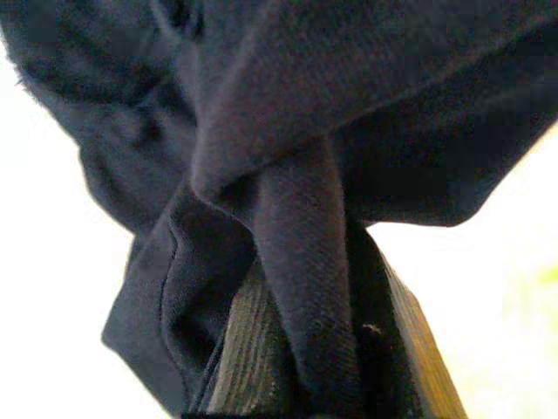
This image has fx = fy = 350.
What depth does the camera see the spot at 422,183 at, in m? The camera is 0.087 metres from the spot at 422,183.
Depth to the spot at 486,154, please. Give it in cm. 8.0 centimetres, roughly.
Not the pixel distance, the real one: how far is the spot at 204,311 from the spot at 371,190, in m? Around 0.058 metres, point to point.
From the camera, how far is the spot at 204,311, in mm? The depth is 102 millimetres.
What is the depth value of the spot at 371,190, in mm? Looks like 83 millimetres.
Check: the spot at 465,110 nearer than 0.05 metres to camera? No.
